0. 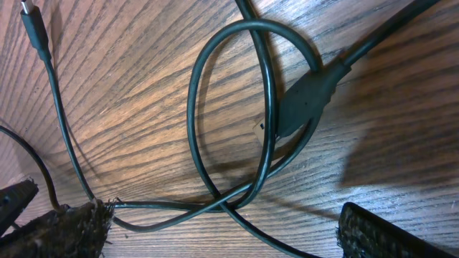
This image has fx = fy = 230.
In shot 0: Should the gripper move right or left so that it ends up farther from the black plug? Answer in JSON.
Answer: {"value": "right"}
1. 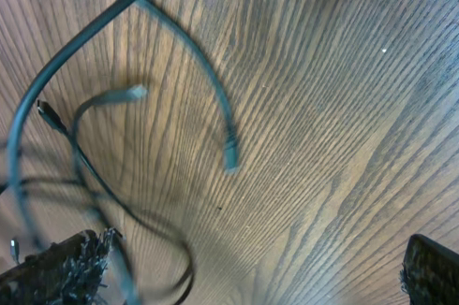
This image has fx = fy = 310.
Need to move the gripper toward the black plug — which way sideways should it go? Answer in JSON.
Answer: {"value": "left"}
